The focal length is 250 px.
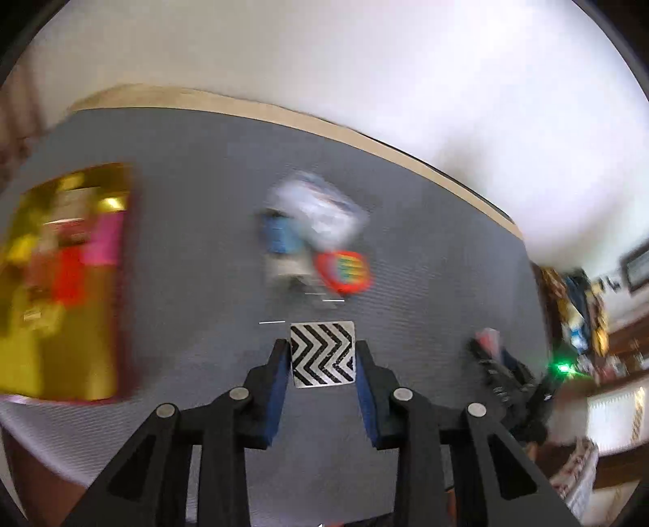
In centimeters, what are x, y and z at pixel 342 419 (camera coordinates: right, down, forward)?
(2.1, 13.0, 20.6)

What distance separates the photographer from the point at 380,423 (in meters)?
0.07

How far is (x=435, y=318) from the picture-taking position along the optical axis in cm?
28.8

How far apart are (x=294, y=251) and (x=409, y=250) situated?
0.17 m

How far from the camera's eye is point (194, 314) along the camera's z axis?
200mm

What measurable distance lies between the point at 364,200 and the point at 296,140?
141mm

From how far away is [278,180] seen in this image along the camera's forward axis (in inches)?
11.40

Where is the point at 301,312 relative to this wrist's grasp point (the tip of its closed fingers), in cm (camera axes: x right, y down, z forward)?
(-1.7, -0.4, 10.5)

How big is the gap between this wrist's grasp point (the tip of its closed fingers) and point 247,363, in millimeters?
101

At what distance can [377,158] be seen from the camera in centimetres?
38.1

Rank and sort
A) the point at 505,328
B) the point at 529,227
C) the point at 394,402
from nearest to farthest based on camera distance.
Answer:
the point at 394,402
the point at 505,328
the point at 529,227

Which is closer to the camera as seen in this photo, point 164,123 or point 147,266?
point 147,266

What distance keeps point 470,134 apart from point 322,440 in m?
0.55

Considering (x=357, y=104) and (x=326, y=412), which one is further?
(x=357, y=104)

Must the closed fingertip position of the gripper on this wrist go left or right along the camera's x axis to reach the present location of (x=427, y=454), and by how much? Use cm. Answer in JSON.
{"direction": "right", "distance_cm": 2.8}

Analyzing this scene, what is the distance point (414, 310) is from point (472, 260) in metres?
0.18

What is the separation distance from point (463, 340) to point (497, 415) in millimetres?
146

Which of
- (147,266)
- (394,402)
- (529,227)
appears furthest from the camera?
(529,227)

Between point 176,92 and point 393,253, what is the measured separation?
471 mm

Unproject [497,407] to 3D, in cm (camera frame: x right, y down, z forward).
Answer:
(26.9, 19.3, 27.0)

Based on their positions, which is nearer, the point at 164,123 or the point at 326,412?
the point at 326,412

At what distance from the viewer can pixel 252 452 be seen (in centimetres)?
16.9

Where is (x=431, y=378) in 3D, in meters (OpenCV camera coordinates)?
(0.129, 0.115, 0.253)

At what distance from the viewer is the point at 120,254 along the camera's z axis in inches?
7.53

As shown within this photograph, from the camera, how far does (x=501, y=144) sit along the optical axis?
360 millimetres

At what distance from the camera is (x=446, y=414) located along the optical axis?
6.7 cm

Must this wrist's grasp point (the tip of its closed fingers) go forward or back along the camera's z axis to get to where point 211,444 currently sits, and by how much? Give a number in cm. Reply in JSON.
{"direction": "back", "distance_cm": 7.9}
